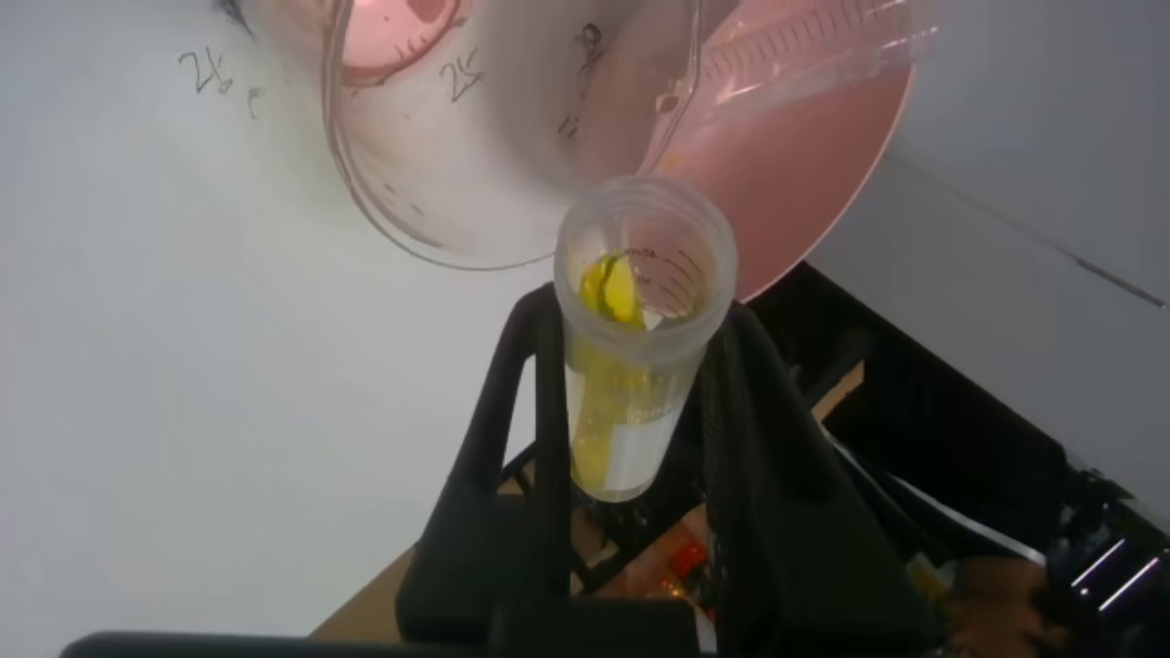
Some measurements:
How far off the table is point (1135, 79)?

12 cm.

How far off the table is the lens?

20 cm.

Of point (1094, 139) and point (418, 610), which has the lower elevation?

Point (1094, 139).

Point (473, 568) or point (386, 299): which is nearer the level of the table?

Point (386, 299).

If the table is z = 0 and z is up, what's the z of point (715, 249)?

14 cm.

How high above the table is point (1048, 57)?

9 cm.

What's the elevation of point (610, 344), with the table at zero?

15 cm.

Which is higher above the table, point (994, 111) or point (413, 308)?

Point (994, 111).

